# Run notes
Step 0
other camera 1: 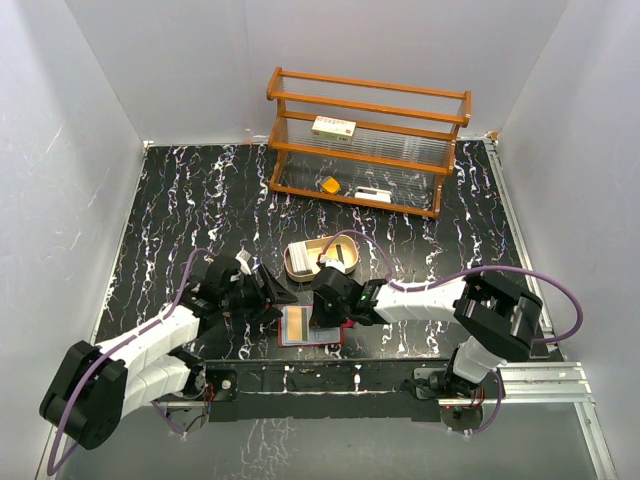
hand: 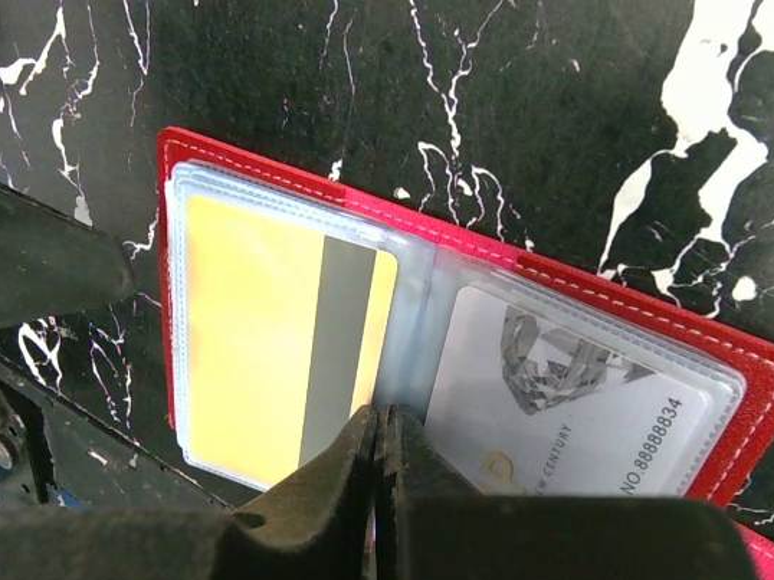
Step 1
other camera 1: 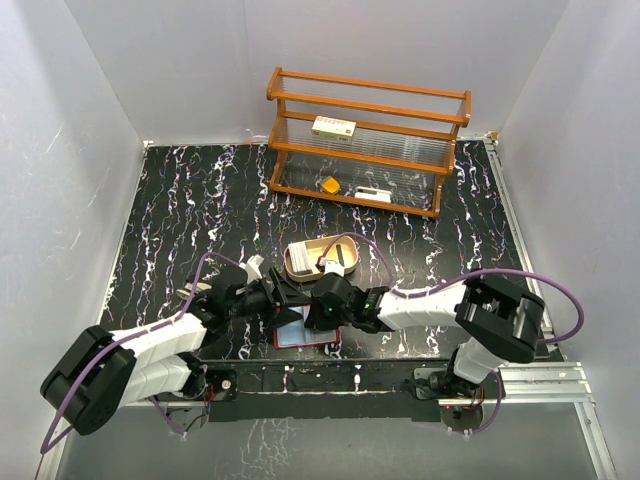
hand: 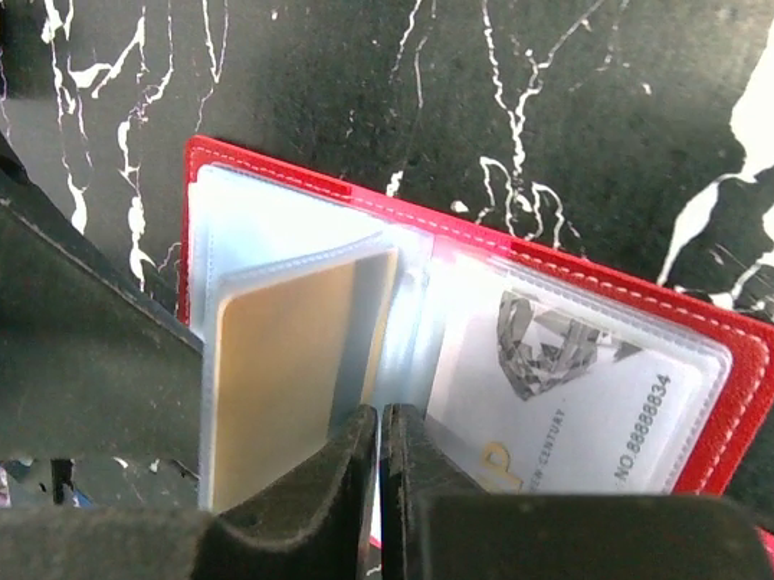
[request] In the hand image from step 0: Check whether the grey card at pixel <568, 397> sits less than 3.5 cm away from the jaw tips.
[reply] no
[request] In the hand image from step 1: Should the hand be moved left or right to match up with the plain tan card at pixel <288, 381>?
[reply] left
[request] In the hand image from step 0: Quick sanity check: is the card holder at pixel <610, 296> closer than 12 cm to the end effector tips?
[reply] yes
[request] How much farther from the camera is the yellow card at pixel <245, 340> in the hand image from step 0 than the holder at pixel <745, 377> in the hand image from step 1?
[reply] 4.6 cm
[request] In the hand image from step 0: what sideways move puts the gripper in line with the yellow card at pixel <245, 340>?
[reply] left by 3.7 cm
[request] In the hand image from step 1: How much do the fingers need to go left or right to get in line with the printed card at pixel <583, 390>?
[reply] right by 4.4 cm
